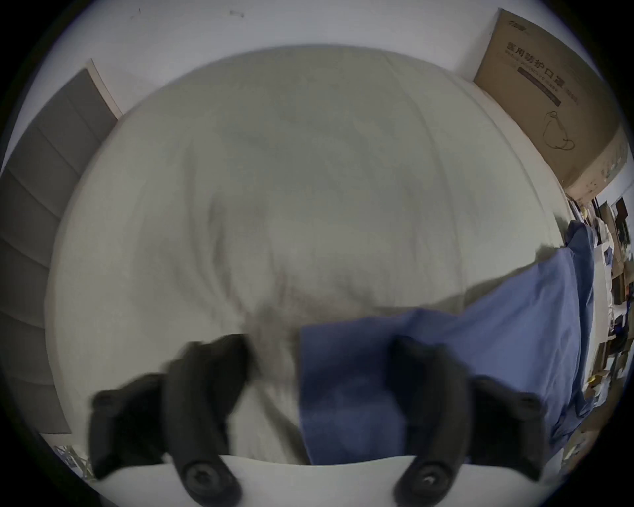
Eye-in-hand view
Tell me how far into the scene the surface at (232,287) sits, measured from the camera. No need to be exact. Spell it out.
Answer: Eleven centimetres
The surface at (239,159) or the surface at (312,379): which one is farther away from the camera?
Answer: The surface at (239,159)
For this image, is the surface at (327,322) less than 7.1 centimetres away from the camera? Answer yes or no.
Answer: No
Tell me the distance from the viewpoint to the surface at (445,280). No need to be exact. Spell it out.
Answer: Eleven centimetres
